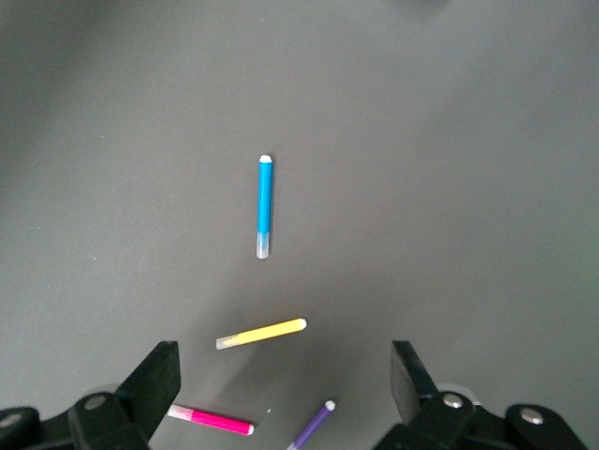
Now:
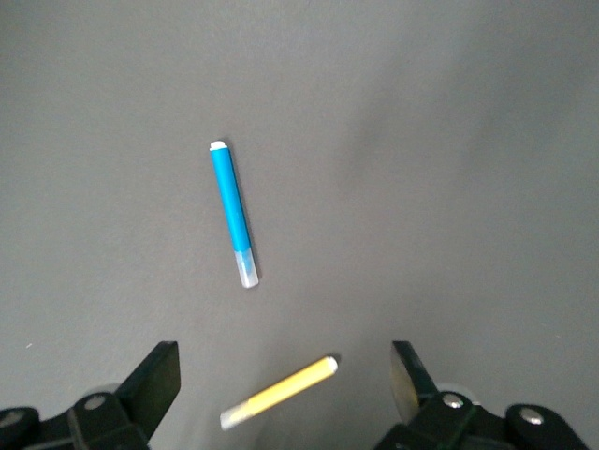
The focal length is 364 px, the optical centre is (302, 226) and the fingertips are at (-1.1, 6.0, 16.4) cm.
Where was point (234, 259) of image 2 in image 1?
[255, 237]
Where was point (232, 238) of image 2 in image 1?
[258, 223]
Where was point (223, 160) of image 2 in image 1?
[267, 171]
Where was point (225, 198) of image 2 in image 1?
[261, 195]
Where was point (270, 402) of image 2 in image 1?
[254, 339]
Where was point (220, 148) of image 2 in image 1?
[265, 162]
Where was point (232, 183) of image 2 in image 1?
[269, 187]
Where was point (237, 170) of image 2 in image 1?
[274, 178]
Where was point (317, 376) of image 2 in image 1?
[290, 329]
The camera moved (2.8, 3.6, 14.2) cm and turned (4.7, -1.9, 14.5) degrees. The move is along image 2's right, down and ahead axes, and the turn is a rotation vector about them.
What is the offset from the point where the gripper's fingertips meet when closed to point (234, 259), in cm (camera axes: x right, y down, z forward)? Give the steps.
Same point in image 1: (255, 237)
Lens distortion: small
Without the rotation = (255, 237) rotated by (-4.7, 1.9, -14.5) degrees = (275, 277)
Parallax in x = 275 − 234 = 41 px
Pixels from centre = 275 − 302 = -27 px
Depth = (focal length × move right − pixels from centre × move ahead) ÷ parallax = (364 × 2.8 − (-27) × 14.2) ÷ 41 = (1019.2 − (-383.4)) ÷ 41 = 1402.6 ÷ 41 = 34.2 cm
Right of the camera = (x − centre x) × depth ÷ focal length = (234 − 302) × 34.2 ÷ 364 = -6.4 cm
Down from the camera = (y − centre y) × depth ÷ focal length = (259 − 226) × 34.2 ÷ 364 = 3.1 cm
Offset = (right, down, depth) − fingertips = (-6.4, 3.1, 34.2) − (-1.1, 6.0, 16.4) = (-5.3, -2.9, 17.8) cm
Between the fingers? no
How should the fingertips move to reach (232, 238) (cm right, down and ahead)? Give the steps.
Same point in image 1: (258, 223)
Lens distortion: small
Without the rotation = (258, 223) rotated by (-4.7, 1.9, -14.5) degrees = (274, 262)
Parallax in x = 274 − 232 = 42 px
Pixels from centre = 274 − 302 = -28 px
Depth = (focal length × move right − pixels from centre × move ahead) ÷ parallax = (364 × 2.8 − (-28) × 14.2) ÷ 42 = (1019.2 − (-397.6)) ÷ 42 = 1416.8 ÷ 42 = 33.7 cm
Right of the camera = (x − centre x) × depth ÷ focal length = (232 − 302) × 33.7 ÷ 364 = -6.5 cm
Down from the camera = (y − centre y) × depth ÷ focal length = (238 − 226) × 33.7 ÷ 364 = 1.1 cm
Offset = (right, down, depth) − fingertips = (-6.5, 1.1, 33.7) − (-1.1, 6.0, 16.4) = (-5.4, -4.9, 17.3) cm
Between the fingers? no
